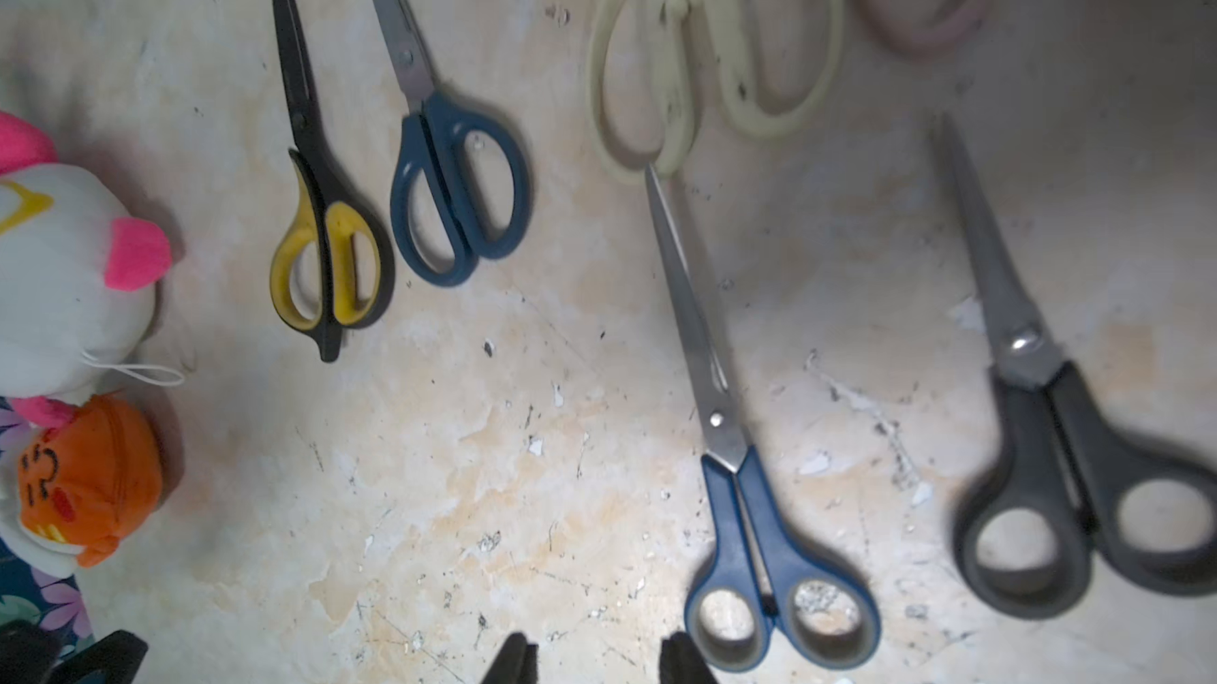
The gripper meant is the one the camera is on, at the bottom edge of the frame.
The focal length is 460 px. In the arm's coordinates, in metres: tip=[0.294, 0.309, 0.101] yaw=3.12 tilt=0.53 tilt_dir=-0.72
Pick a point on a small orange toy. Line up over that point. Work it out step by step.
Small orange toy: pixel (86, 486)
Where the gripper would land: (671, 509)
Gap right in the image: about -0.335 m
Gap up in the image: about -0.022 m (measured in the arm's xy plane; from this camera angle, the point appears above the landing spot)
Image right, in the arm's axes = (cos(yaw), sin(yaw)) = (cos(3.12), sin(3.12)) = (-1.000, 0.022)
Image up, in the arm's axes = (-sin(yaw), cos(yaw)) = (-0.022, -1.000)
Move = gap right * image right + gap up * image up = -0.335 * (-1.000, 0.022) + (-0.022) * (-0.022, -1.000) = (0.335, 0.015) m
New position = tip + move = (0.294, 0.309) + (0.335, 0.015) = (0.629, 0.324) m
Length of the move = sqrt(0.335^2 + 0.015^2) = 0.335 m
Lined up already (within 0.02 m)? 0.335 >= 0.02, so no
